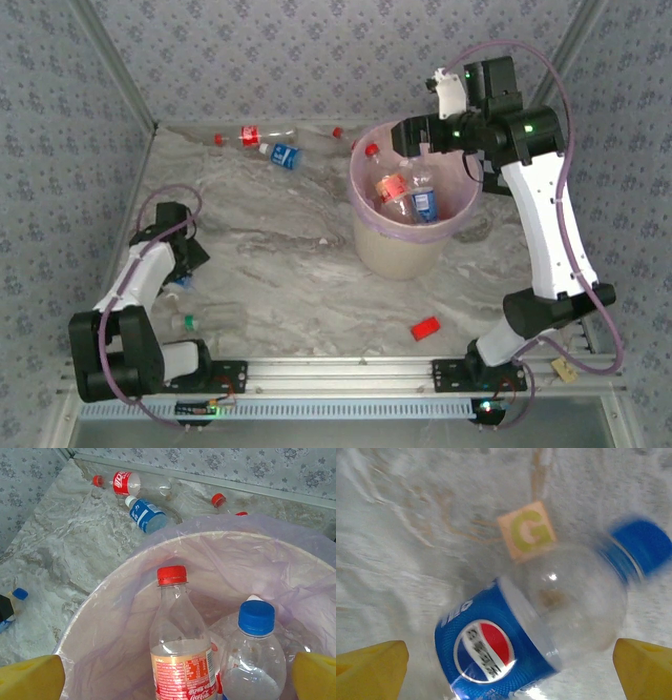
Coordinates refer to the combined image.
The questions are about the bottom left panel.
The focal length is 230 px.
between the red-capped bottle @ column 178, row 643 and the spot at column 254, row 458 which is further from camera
the spot at column 254, row 458
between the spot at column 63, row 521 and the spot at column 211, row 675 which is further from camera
the spot at column 63, row 521
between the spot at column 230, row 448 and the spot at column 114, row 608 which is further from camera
the spot at column 230, row 448
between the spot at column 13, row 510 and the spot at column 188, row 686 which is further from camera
the spot at column 13, row 510
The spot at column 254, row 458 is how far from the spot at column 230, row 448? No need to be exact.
roughly 56 millimetres
